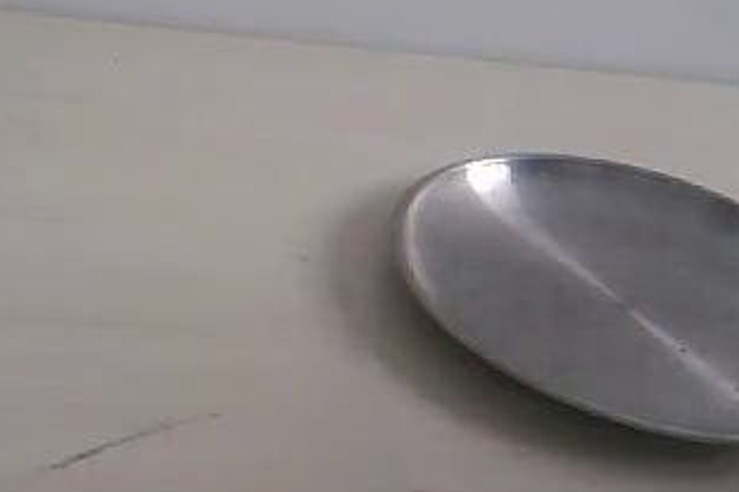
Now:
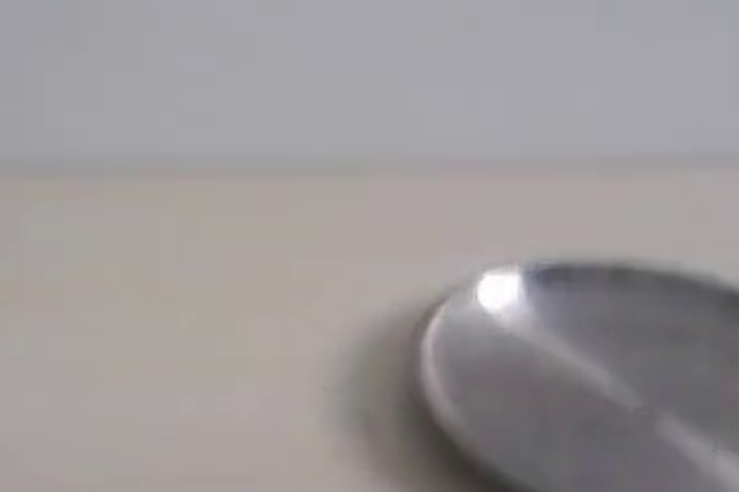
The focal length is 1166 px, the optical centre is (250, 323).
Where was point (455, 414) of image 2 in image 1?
[432, 290]
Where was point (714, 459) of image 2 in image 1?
[685, 357]
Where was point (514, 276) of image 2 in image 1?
[501, 164]
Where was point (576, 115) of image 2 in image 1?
[576, 12]
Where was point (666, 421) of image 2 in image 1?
[641, 317]
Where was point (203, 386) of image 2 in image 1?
[179, 238]
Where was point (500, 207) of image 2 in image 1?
[490, 98]
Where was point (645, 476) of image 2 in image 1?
[616, 366]
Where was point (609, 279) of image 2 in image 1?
[597, 174]
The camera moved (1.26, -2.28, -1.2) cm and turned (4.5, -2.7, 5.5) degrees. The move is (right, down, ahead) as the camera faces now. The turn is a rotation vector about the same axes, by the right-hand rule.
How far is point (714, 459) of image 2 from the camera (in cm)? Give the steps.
Same point in image 1: (685, 357)
Lens distortion: small
Corrected for the turn = (685, 357) rotated by (-4.5, 2.7, -5.5) degrees = (756, 405)
Shift in y = 405 − 459 = -54 px
Pixels from centre = 405 − 323 = 82 px
Depth = (focal length × move down − pixels from centre × move ahead) / shift = (1166 × (-2.28) − 82 × (-1.2)) / (-54) = (-2658.48 − (-98.4)) / (-54) = -2560.08 / (-54) = 47.4 cm
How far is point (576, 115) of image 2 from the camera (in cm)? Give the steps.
Same point in image 1: (576, 12)
Lens distortion: small
Corrected for the turn = (576, 12) rotated by (-4.5, 2.7, -5.5) degrees = (602, 73)
Shift in y = 73 − 115 = -42 px
Pixels from centre = 73 − 323 = -250 px
Depth = (focal length × move down − pixels from centre × move ahead) / shift = (1166 × (-2.28) − (-250) × (-1.2)) / (-42) = (-2658.48 − 300) / (-42) = -2958.48 / (-42) = 70.4 cm
